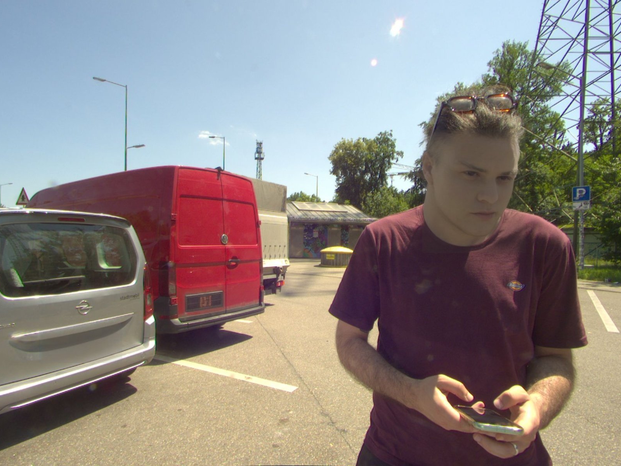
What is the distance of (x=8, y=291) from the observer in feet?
8.74

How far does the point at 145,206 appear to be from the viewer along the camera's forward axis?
16.6 feet

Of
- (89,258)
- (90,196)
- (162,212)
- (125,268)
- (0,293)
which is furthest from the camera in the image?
(90,196)

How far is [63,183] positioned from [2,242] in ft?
14.9

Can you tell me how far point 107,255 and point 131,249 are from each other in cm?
32

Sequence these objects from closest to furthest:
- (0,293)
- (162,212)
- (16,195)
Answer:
(0,293) → (162,212) → (16,195)

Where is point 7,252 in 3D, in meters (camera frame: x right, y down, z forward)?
(-2.51, 0.15, 2.85)

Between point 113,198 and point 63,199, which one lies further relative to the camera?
point 63,199

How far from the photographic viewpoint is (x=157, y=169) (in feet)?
16.5

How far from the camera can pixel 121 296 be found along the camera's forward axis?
3.46 m

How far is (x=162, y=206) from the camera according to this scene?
485 centimetres

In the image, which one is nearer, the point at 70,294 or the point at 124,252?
the point at 70,294

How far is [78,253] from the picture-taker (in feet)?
10.5

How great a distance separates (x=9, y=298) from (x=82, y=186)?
12.9 feet

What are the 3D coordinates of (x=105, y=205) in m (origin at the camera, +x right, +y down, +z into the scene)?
(-3.28, -0.41, 5.55)

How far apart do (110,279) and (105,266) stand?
2.50ft

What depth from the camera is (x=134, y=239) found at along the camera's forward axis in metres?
3.73

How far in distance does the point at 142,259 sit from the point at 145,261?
0.18 ft

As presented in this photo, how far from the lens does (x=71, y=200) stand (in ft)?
20.2

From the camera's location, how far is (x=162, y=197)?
16.0 ft

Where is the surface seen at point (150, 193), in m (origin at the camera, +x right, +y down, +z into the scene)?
(-2.32, -0.51, 5.00)

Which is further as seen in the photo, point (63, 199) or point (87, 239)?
point (63, 199)

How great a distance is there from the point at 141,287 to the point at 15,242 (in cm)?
114
